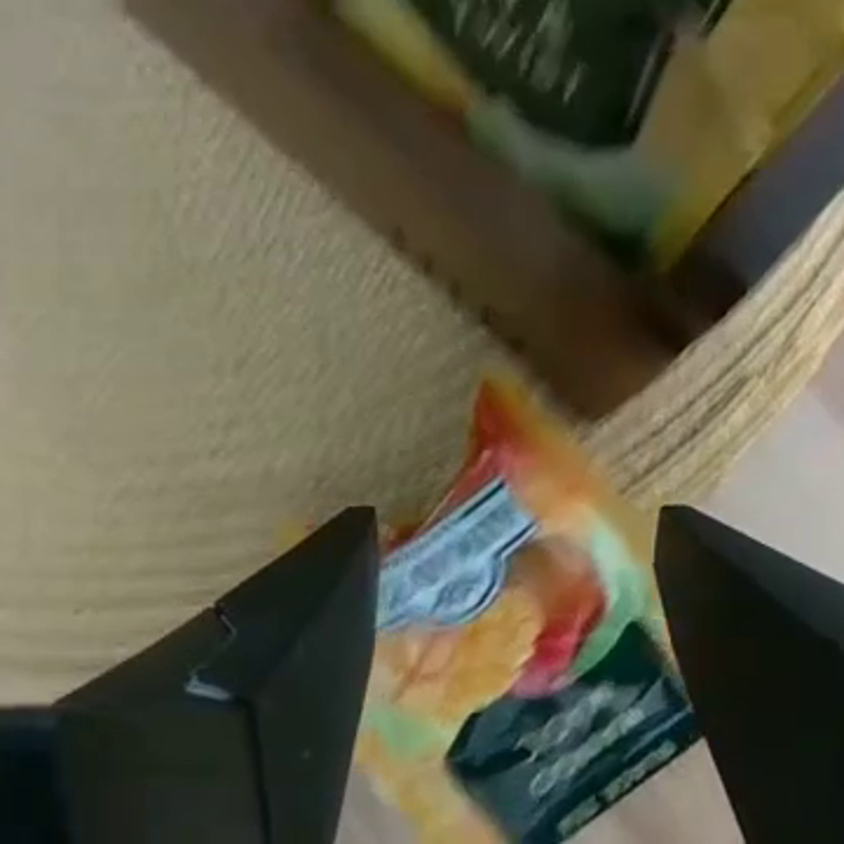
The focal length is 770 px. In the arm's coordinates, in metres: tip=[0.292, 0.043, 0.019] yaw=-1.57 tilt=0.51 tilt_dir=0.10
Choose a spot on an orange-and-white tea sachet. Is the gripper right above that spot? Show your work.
Orange-and-white tea sachet: pixel (512, 615)
Spot straight below the gripper: (533, 549)
Offset right in the image ≈ -0.003 m
Offset up in the image ≈ -0.011 m
Image right, in the arm's axes = (cos(yaw), sin(yaw)) = (cos(-1.57), sin(-1.57)) = (0.001, -1.000)
Image up, in the arm's axes = (-sin(yaw), cos(yaw)) = (1.000, 0.001)
Move = offset right * image right + offset up * image up = -0.003 * (0.001, -1.000) + (-0.011) * (1.000, 0.001) = (-0.011, 0.003) m
Goal = tip + move = (0.292, 0.043) + (-0.011, 0.003) = (0.281, 0.046) m
Length of the move = sqrt((-0.011)^2 + 0.003^2) = 0.011 m
Lined up (within 0.02 m)? 0.011 < 0.02, so yes
